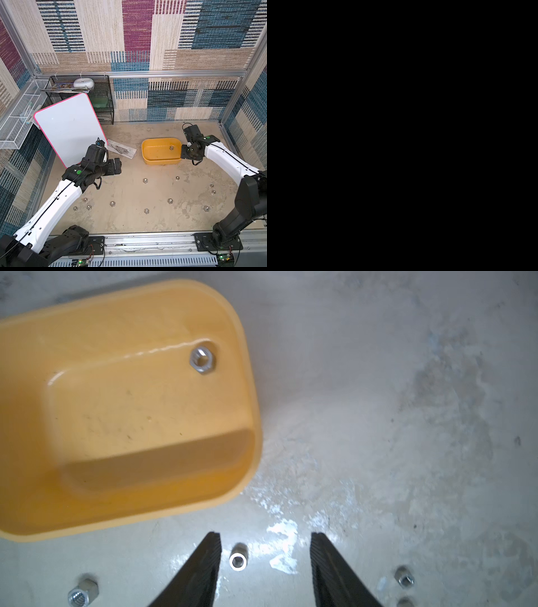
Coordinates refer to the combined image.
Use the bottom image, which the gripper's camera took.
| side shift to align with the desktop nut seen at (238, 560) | Left: 3.2 cm |
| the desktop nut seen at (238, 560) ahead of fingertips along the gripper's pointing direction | 7.3 cm |
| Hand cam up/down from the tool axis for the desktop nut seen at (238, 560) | Down |
